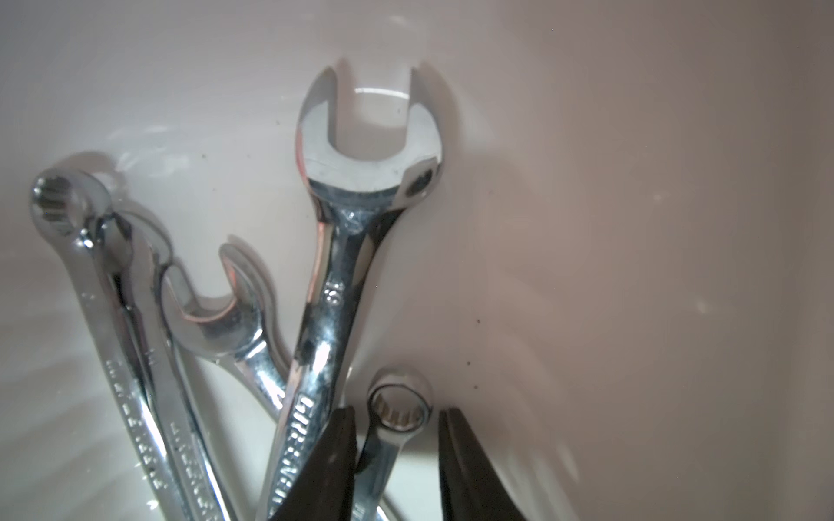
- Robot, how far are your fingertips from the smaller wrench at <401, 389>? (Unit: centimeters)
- 1.1 centimeters
